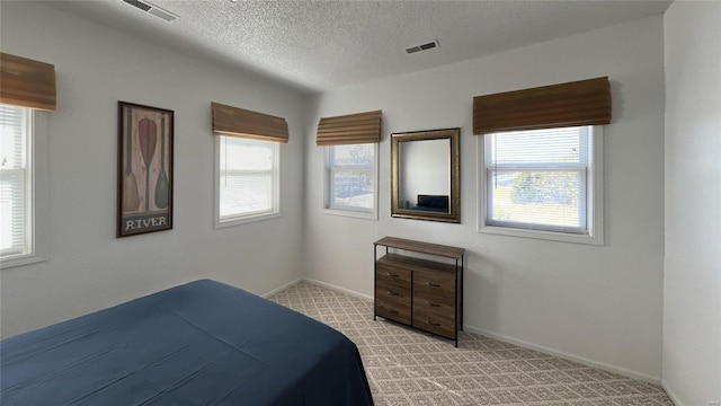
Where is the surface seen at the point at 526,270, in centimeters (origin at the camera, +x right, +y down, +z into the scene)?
(153, 62, 252)

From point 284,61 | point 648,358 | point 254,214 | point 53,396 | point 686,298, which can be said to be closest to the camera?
point 53,396

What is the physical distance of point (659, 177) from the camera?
2.04 meters

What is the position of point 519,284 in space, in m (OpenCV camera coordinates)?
(1.48, 0.76, 2.55)

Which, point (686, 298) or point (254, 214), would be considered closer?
point (686, 298)

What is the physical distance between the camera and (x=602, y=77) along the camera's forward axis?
219 cm

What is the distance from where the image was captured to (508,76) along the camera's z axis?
255 centimetres

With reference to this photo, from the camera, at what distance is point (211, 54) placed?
2.65m

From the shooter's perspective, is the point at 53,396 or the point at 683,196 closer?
the point at 53,396

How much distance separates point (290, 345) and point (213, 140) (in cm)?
243

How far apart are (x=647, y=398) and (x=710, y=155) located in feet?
5.55

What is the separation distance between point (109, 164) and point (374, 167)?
2.50 meters

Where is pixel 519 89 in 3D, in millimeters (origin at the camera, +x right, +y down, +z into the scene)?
(1448, -1028, 2496)

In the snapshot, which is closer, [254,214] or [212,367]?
[212,367]

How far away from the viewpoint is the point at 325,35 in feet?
7.49

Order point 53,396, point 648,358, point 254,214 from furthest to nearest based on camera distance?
point 254,214 > point 648,358 > point 53,396

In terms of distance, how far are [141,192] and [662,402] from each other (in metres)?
4.30

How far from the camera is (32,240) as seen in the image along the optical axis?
1895mm

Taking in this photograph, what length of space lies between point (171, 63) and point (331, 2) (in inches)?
68.1

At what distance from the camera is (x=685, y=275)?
1.79 m

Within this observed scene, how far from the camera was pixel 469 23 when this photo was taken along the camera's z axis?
2.10 meters

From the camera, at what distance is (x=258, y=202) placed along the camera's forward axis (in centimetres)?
356

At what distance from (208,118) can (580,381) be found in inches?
159
